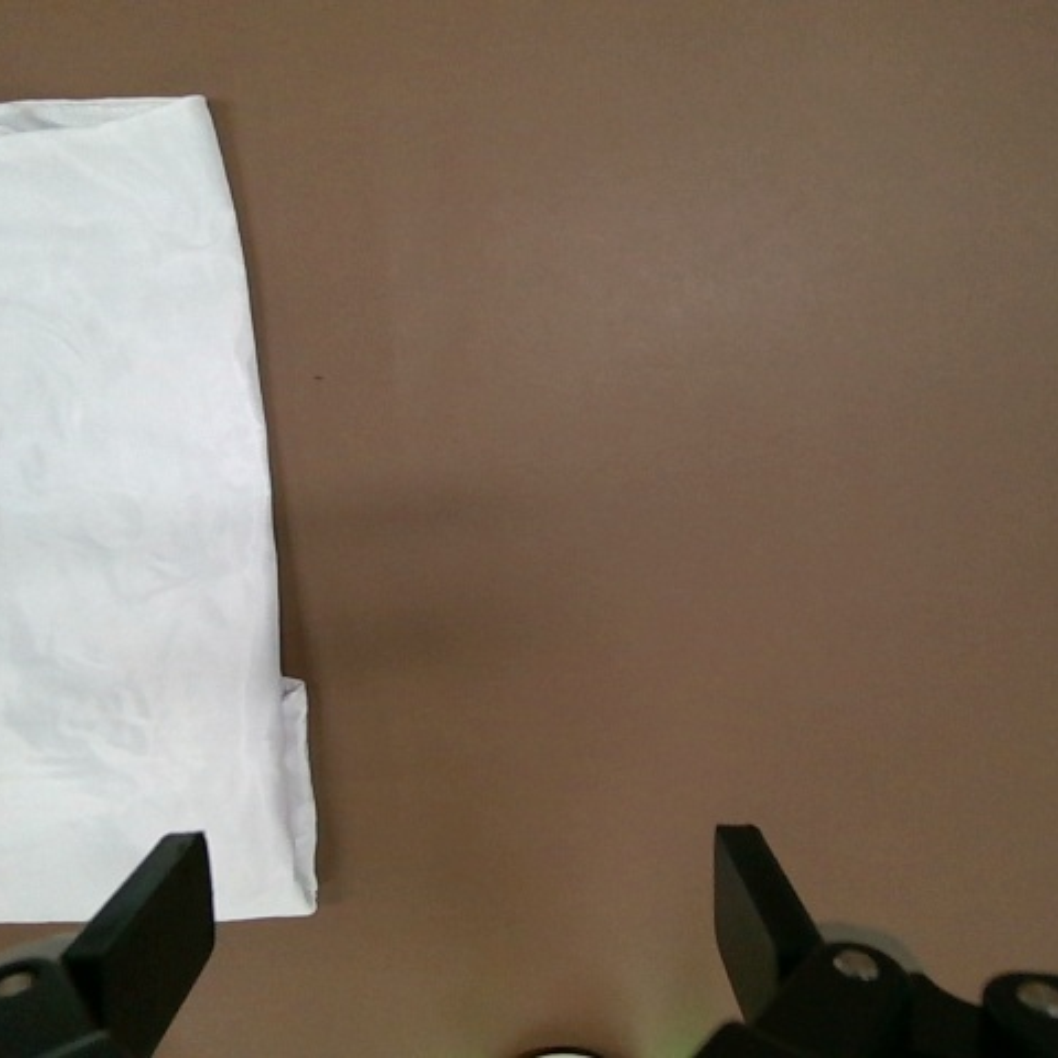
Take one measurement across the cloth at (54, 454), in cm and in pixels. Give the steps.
True size ≈ 59.8 cm
Edges: (48, 102), (64, 920)
Size in pixels = sqrt((64 - 48)^2 + (920 - 102)^2) = 818 px
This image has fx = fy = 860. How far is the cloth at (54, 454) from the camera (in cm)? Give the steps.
Distance = focal length * true size / size in pixels = 860 * 59.8 / 818 = 62.9 cm
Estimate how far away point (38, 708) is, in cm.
62.8
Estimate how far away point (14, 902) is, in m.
0.657
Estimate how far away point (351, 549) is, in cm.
62.3
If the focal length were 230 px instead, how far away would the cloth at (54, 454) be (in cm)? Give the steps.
Distance = focal length * true size / size in pixels = 230 * 59.8 / 818 = 16.8 cm
